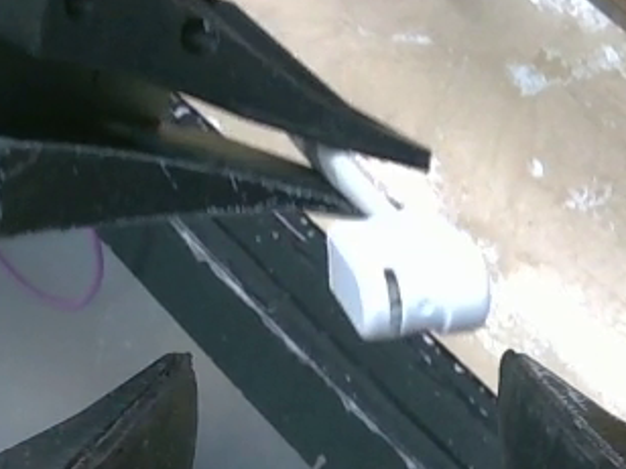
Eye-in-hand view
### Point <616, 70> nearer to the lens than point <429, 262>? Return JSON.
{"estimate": false}

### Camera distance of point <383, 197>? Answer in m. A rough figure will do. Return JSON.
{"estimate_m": 0.21}

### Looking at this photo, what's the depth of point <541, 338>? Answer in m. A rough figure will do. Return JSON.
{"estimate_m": 0.43}

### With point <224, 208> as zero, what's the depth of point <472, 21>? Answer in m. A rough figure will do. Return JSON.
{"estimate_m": 0.24}

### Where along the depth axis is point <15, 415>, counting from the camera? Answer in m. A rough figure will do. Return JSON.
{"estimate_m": 0.59}

